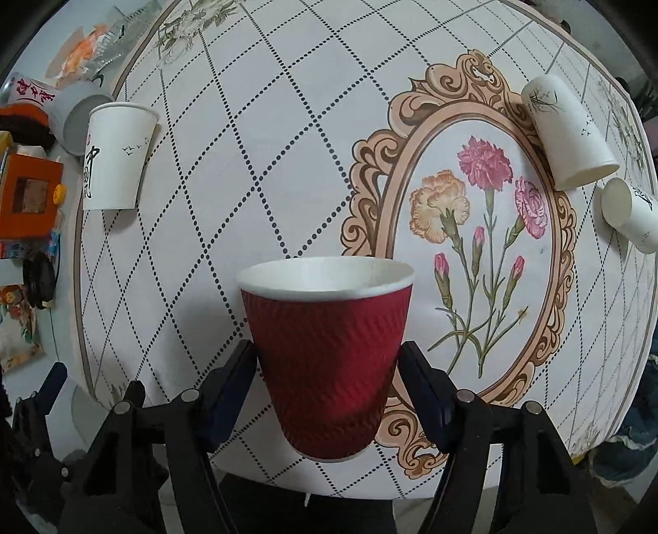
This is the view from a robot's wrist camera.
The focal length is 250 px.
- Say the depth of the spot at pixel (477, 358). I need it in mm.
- Estimated at 158 millimeters.
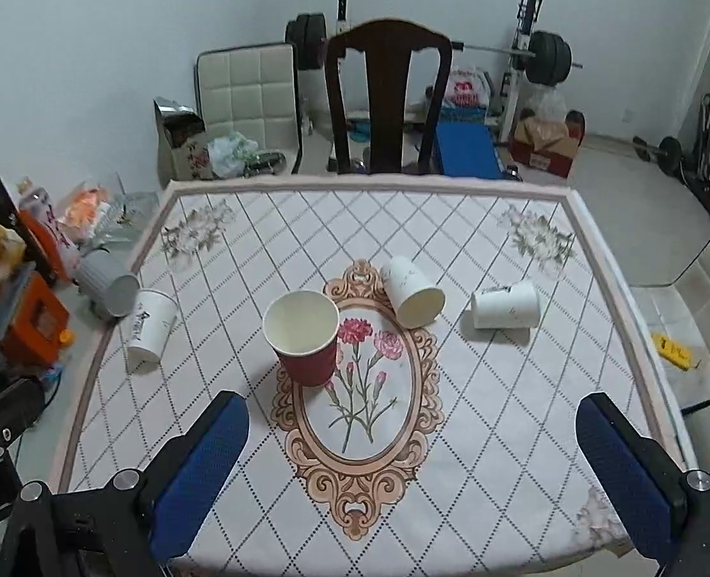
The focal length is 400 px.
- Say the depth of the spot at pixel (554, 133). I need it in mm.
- Estimated at 1828 millimeters.
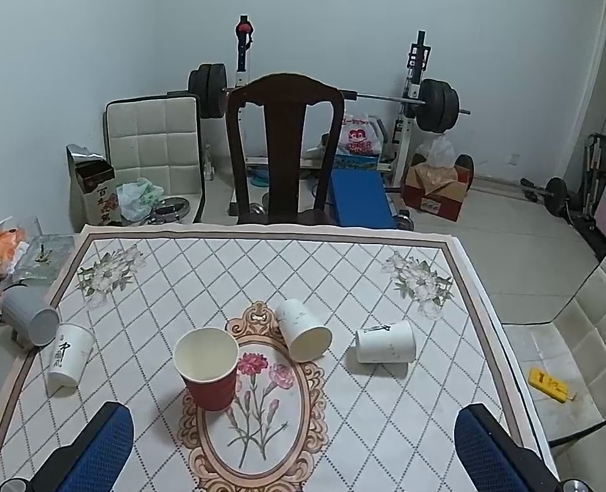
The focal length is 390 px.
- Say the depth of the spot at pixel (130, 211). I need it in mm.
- Estimated at 1299 millimeters.
